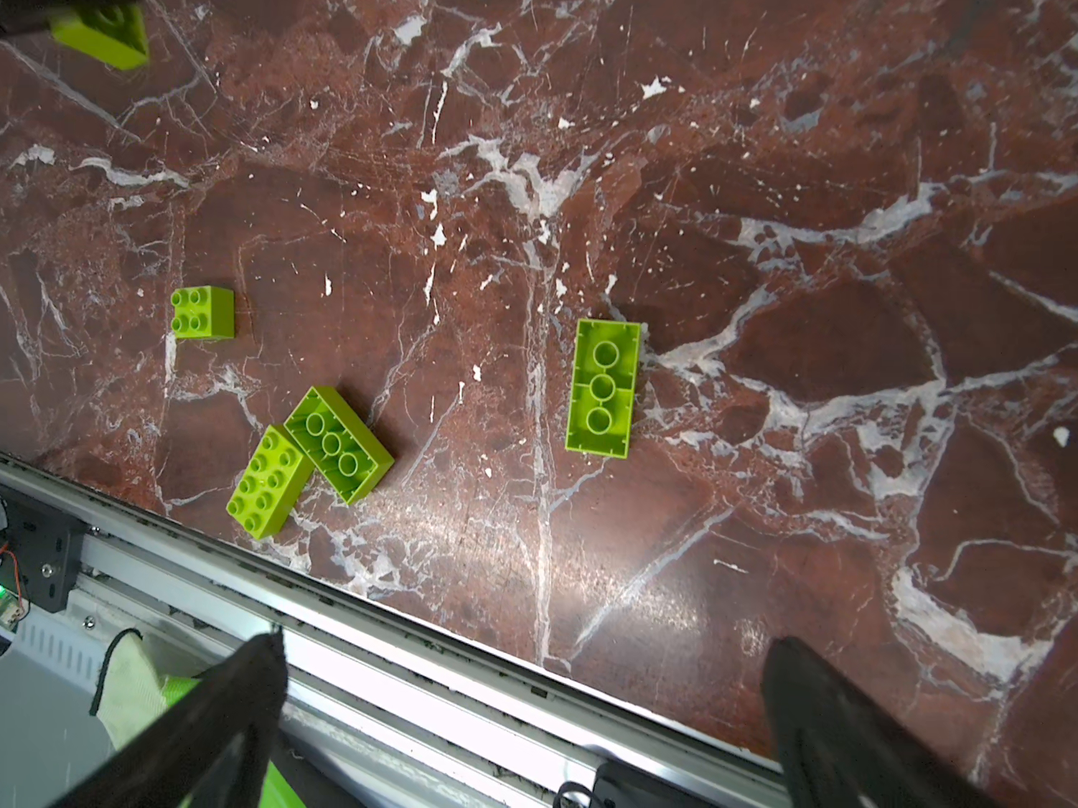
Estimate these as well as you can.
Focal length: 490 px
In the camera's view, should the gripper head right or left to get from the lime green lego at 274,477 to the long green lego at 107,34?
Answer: left
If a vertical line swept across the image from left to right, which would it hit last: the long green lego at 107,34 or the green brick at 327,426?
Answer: the green brick
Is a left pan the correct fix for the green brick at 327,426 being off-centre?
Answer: yes
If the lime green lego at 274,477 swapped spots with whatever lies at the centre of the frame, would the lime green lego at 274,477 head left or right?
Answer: right
